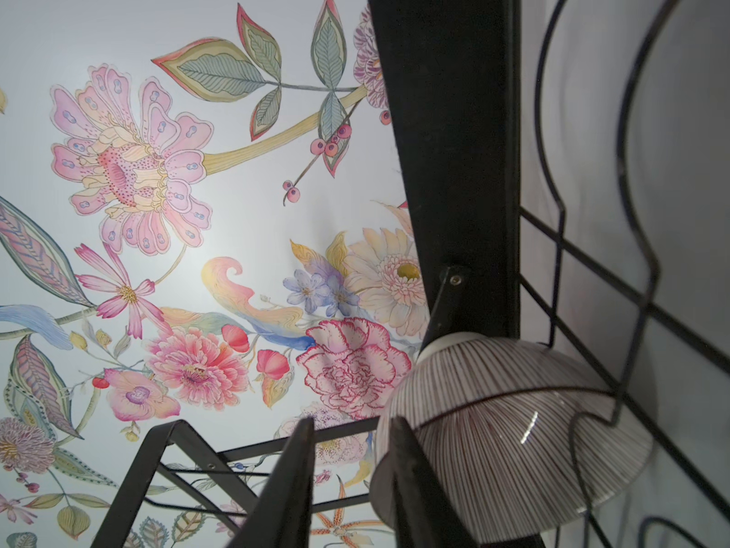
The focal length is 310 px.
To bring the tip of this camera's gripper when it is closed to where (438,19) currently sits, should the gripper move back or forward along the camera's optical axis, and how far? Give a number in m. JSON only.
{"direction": "forward", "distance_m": 0.026}

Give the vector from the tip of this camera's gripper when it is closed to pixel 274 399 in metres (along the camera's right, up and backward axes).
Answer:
(-0.110, -0.101, -0.293)

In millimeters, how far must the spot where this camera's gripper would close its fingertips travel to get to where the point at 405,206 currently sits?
224

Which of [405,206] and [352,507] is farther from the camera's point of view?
[352,507]

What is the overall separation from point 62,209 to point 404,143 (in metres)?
0.325

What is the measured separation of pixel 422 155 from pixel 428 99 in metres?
0.023

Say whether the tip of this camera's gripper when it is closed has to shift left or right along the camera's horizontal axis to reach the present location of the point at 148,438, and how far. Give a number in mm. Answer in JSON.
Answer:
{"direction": "left", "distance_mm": 120}

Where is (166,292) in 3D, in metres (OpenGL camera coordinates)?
(-0.211, -0.018, -0.314)

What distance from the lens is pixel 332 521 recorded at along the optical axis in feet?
1.652

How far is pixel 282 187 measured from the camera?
0.277 metres

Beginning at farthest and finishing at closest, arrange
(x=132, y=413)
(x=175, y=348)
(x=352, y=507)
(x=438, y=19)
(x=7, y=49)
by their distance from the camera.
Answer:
(x=352, y=507), (x=132, y=413), (x=175, y=348), (x=7, y=49), (x=438, y=19)

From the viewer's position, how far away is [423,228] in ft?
0.553

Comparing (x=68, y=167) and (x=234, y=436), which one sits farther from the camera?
(x=234, y=436)

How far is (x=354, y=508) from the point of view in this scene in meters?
0.492

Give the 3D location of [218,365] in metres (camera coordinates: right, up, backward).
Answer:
(-0.175, -0.101, -0.360)

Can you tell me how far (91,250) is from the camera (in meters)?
0.287

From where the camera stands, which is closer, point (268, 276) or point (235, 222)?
point (235, 222)

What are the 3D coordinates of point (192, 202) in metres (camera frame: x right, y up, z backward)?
(-0.163, 0.064, -0.276)

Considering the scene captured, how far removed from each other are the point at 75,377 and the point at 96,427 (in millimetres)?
79

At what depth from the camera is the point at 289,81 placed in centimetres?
24.1

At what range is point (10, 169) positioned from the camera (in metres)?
0.249

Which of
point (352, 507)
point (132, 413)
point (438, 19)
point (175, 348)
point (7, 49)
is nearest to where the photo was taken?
point (438, 19)

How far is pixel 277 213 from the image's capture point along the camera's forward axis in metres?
0.287

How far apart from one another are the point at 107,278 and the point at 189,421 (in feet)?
0.659

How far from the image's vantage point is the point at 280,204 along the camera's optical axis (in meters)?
0.284

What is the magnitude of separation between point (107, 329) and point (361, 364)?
11.34 inches

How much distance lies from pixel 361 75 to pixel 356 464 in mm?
457
